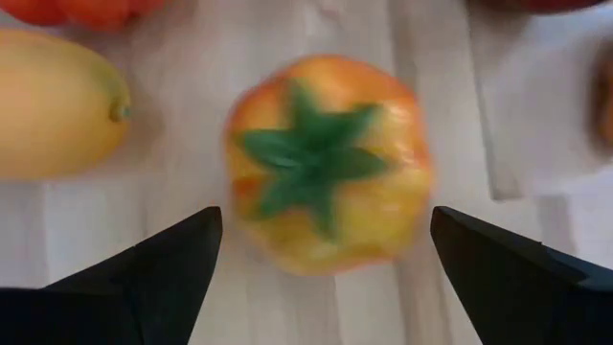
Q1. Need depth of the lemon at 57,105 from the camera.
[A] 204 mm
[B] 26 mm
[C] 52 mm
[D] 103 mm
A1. D

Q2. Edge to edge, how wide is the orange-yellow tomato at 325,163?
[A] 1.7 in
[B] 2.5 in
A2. B

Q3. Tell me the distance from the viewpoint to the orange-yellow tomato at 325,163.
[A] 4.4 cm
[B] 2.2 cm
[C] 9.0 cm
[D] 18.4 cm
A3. C

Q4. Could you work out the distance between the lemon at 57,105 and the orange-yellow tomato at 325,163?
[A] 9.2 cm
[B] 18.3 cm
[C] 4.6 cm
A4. A

